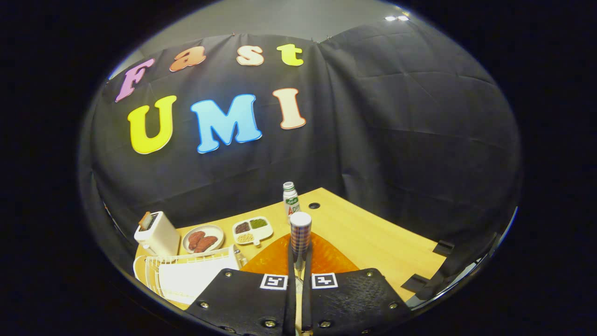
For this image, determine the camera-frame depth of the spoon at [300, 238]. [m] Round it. The spoon at [300, 238] sits about 0.10 m away.
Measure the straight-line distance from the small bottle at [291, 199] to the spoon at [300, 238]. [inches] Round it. Estimated: 16 in.
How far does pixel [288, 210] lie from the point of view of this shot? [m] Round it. The camera is 0.51 m from pixel [288, 210].
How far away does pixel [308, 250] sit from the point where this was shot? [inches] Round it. 4 in, roughly.
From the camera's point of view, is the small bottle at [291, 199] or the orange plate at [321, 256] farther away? the small bottle
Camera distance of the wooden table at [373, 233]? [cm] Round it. The camera is 43 cm from the wooden table at [373, 233].
